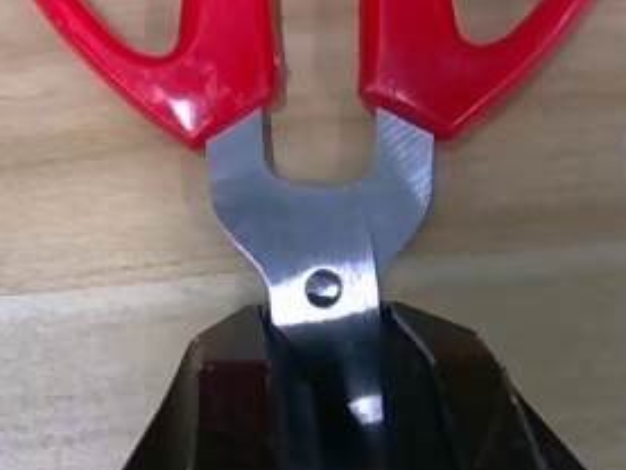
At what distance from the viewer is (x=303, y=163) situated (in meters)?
0.113

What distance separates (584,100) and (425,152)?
0.022m

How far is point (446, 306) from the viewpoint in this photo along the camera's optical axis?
0.109 m

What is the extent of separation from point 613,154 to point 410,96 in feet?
0.086

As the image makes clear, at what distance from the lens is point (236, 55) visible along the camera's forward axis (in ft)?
0.359

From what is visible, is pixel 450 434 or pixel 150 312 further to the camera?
pixel 150 312

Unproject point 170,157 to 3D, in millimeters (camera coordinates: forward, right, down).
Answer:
(113, -18, -10)

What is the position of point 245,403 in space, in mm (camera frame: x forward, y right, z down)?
(78, -6, 15)

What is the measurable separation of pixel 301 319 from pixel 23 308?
3.4 cm

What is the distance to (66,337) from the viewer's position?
0.346 feet

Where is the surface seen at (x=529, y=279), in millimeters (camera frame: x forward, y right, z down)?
(109, 26, 5)

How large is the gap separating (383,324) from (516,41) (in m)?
0.040

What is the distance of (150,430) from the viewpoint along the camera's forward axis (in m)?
0.075

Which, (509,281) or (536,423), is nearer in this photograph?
(536,423)

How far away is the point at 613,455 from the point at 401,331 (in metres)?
0.035

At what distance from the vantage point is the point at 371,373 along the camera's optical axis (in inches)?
3.90

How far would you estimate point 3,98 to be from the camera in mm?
110

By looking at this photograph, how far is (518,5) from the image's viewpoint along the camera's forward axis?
0.118 meters

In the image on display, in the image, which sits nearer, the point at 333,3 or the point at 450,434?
the point at 450,434

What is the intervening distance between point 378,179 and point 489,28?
27 mm

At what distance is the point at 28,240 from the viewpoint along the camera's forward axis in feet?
0.351
